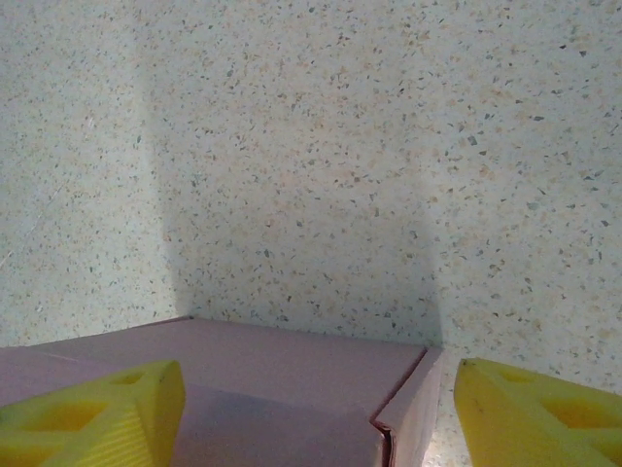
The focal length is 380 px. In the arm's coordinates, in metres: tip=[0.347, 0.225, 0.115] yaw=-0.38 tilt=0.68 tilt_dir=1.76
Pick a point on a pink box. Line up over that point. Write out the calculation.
Pink box: pixel (279, 398)
Spot straight below the gripper: (402, 326)
Gap right in the image ~ -0.018 m
Gap up in the image ~ -0.011 m
Image right, in the arm's axes = (cos(yaw), sin(yaw)) = (cos(-0.38), sin(-0.38)) = (0.929, -0.371)
Image up, in the arm's axes = (-sin(yaw), cos(yaw)) = (0.371, 0.929)
Move = gap right * image right + gap up * image up = -0.018 * (0.929, -0.371) + (-0.011) * (0.371, 0.929) = (-0.021, -0.004) m
Target = tip + move = (0.347, 0.225) + (-0.021, -0.004) = (0.326, 0.221) m
Distance to move = sqrt((-0.021)**2 + (-0.004)**2) = 0.021 m
Already lined up (within 0.02 m)? 0.021 >= 0.02, so no
